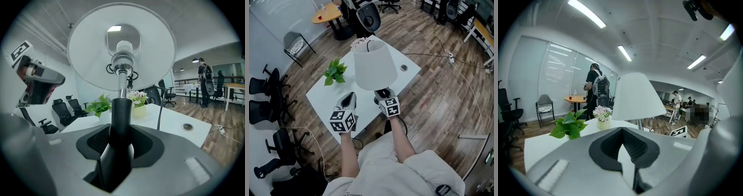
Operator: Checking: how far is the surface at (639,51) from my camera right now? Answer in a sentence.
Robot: Its depth is about 256 cm.
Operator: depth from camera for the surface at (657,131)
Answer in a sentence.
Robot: The depth is 155 cm.
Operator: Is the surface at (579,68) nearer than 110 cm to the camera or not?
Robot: nope
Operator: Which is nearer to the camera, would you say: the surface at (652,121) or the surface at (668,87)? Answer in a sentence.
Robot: The surface at (652,121) is in front.
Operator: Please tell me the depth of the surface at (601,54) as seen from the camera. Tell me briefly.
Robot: Roughly 237 cm from the viewpoint.
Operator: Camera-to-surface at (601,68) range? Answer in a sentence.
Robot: It's roughly 266 cm from the lens.
